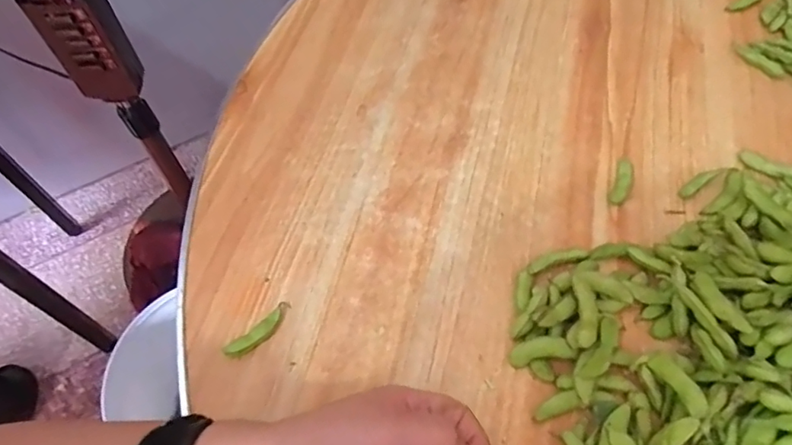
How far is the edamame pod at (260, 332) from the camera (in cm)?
37.5
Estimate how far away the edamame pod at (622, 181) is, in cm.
43.1
